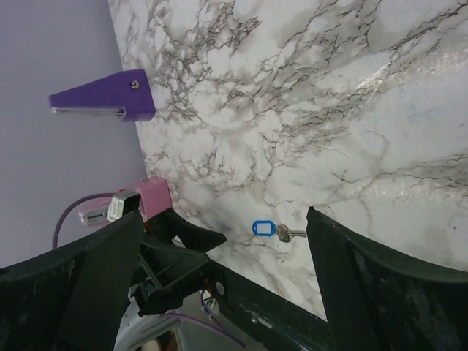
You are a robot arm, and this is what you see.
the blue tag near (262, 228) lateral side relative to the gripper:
right
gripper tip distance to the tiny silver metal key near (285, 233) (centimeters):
25
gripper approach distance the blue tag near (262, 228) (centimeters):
13
